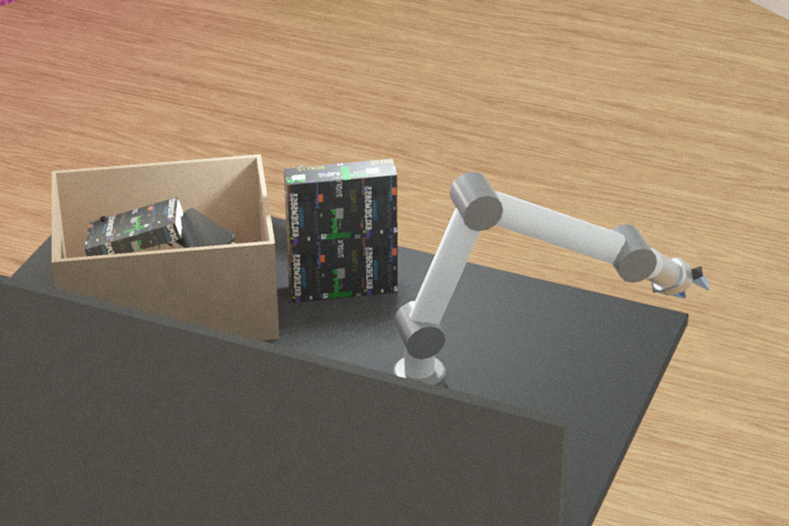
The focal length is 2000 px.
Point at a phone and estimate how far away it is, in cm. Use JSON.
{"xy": [202, 231], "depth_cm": 372.1}
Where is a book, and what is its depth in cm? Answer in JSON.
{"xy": [136, 229], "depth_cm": 372.2}
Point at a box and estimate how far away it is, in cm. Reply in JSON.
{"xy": [342, 230], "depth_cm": 376.6}
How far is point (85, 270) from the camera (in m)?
3.605
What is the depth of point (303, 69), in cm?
634.7
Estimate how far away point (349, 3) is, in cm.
669.7
